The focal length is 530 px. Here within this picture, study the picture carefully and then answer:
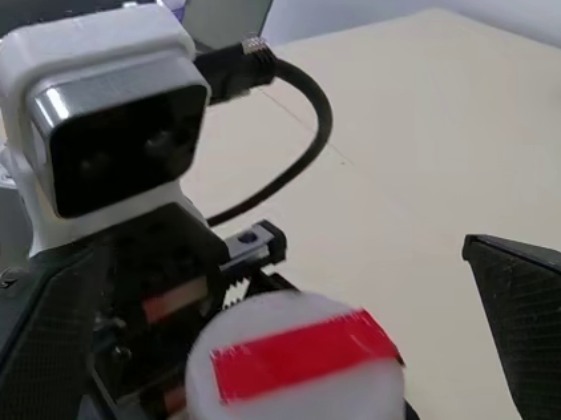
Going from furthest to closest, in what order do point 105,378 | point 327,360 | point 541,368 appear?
point 105,378
point 327,360
point 541,368

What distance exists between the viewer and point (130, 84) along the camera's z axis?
115mm

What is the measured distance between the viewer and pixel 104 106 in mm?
111

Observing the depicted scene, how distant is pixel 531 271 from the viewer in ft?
0.279

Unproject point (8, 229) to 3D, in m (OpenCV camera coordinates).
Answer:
(-0.107, 0.008, 0.198)

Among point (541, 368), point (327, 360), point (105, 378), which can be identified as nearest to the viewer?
point (541, 368)

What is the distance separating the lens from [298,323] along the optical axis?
0.119 meters

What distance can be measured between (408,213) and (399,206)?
1.1cm

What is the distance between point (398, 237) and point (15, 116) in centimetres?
32.8

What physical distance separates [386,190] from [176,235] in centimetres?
32.7

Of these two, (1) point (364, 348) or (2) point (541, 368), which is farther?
(1) point (364, 348)

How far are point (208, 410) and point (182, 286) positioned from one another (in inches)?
2.04

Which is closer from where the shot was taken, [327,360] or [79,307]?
[79,307]

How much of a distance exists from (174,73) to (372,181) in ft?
1.182

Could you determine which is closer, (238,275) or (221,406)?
(221,406)

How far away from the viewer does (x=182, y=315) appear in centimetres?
15.5

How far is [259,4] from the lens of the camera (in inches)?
35.14

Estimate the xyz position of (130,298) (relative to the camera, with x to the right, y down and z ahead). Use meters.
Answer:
(-0.040, 0.024, 0.139)

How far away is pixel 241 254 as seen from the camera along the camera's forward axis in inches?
6.59

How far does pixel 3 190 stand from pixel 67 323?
0.445 feet

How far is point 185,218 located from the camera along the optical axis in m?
0.154

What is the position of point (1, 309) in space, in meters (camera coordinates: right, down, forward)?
(-0.037, 0.013, 0.067)

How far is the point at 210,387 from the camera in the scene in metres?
0.104
